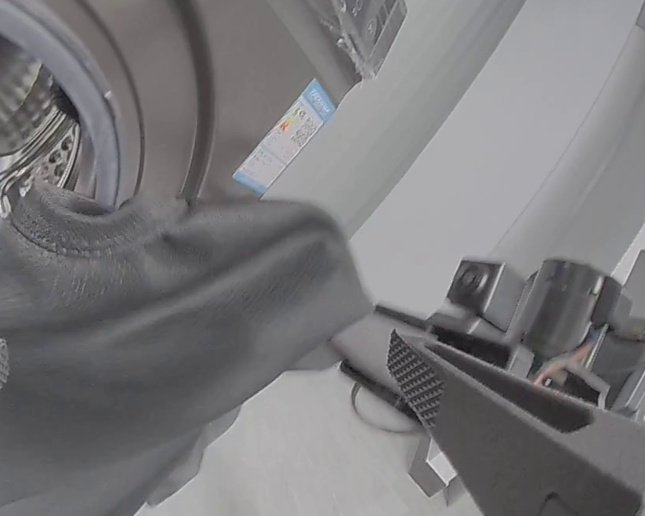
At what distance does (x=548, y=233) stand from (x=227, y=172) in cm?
258.4

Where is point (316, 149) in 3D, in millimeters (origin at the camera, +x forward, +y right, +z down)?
(1504, -14, -398)

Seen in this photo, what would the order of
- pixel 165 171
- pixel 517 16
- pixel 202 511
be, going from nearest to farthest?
pixel 165 171 < pixel 202 511 < pixel 517 16

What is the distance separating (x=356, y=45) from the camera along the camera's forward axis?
31.4 centimetres

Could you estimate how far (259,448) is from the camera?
3.776 feet

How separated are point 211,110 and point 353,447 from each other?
5.305 ft

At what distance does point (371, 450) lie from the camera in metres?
1.733

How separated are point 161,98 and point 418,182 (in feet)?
7.811

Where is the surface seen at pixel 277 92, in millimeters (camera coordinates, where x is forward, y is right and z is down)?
(302, -32, -128)

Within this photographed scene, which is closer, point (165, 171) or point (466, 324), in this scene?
point (466, 324)

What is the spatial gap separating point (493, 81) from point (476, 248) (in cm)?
101.3

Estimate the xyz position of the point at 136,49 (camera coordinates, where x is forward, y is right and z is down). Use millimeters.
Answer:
(196, -104, -119)

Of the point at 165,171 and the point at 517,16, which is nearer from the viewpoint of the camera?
the point at 165,171

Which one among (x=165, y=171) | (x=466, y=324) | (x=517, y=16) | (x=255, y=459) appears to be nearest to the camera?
(x=466, y=324)

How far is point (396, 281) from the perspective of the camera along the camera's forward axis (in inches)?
99.04

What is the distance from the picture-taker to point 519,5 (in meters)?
2.333

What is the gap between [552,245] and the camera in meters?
2.478

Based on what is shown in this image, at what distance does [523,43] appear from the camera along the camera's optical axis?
7.802 ft

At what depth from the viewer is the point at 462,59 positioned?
80.74 inches

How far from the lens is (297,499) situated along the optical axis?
1110 millimetres

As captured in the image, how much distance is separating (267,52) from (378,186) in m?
2.097

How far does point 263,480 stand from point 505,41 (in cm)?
268.6

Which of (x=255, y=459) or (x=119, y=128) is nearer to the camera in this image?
(x=119, y=128)
